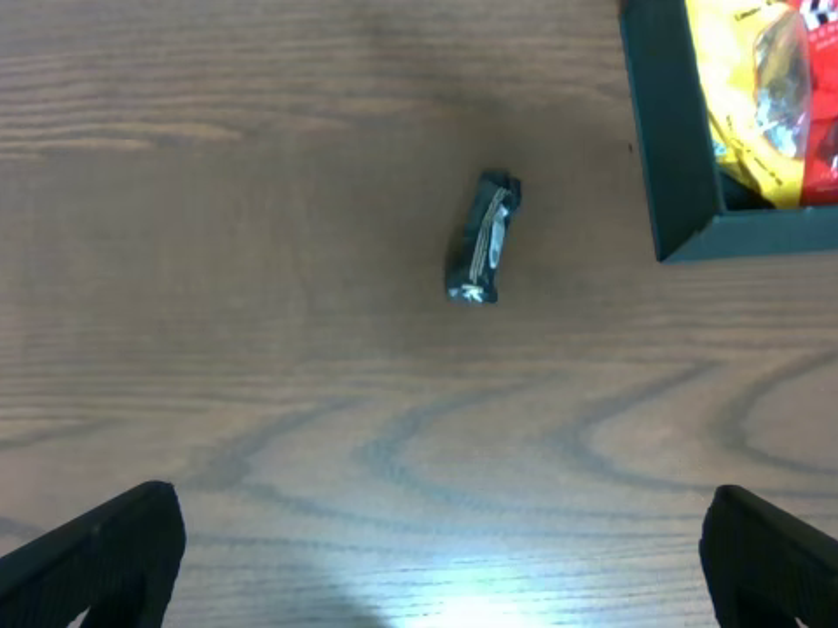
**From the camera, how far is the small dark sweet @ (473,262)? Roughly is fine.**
333 millimeters

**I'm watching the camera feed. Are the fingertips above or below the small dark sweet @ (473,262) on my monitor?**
below

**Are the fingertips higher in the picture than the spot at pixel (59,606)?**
yes

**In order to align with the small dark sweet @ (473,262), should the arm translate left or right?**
right

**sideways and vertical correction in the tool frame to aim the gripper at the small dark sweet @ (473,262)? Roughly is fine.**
21 millimeters to the right, 47 millimeters down

